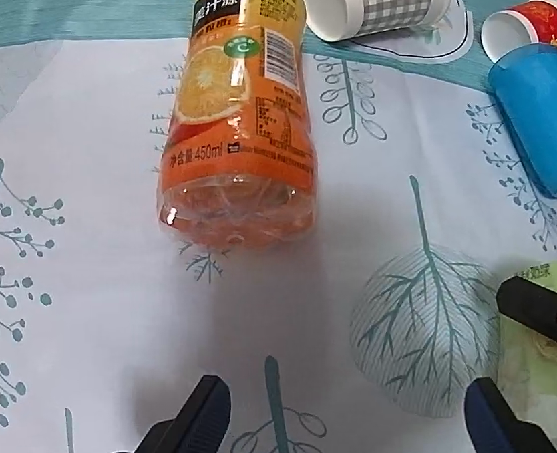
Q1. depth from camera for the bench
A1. not in the image

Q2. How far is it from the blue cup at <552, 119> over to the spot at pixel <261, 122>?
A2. around 8.1 in

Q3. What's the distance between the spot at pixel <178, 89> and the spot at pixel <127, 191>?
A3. around 2.2 in

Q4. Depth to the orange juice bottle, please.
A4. around 5.7 in

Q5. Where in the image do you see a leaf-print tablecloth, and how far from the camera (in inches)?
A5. <25, 260>, 6.6 in

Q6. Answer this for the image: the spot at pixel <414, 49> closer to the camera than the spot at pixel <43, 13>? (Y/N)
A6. N

